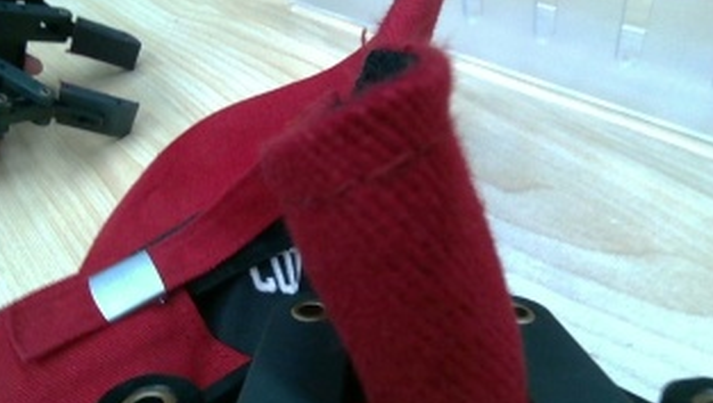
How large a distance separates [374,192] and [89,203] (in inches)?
10.09

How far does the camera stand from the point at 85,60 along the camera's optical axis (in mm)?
354

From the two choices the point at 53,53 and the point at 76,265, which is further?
the point at 53,53

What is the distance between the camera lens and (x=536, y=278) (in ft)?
0.633

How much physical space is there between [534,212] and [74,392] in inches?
7.56

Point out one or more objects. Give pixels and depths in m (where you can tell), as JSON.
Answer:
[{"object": "clear slotted rack", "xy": [591, 21]}, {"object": "silver clasp", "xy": [126, 283], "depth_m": 0.185}]

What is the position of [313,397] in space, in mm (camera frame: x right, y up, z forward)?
(-5, -25, 61)

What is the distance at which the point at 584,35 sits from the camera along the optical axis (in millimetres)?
225

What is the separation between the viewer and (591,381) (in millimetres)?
65

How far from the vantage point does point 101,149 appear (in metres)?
0.287

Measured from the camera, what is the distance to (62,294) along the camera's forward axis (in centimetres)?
18.6

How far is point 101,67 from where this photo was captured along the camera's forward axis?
1.129ft

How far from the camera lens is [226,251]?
0.615 ft

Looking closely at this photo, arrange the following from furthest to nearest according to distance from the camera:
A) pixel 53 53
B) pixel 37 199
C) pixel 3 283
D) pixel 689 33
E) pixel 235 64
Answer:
pixel 53 53 > pixel 235 64 > pixel 37 199 > pixel 3 283 > pixel 689 33

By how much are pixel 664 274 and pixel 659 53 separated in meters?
0.092

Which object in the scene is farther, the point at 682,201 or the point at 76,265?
the point at 76,265

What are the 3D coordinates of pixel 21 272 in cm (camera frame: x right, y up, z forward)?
(-16.8, -3.5, 23.7)

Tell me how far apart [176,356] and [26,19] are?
8.16 inches
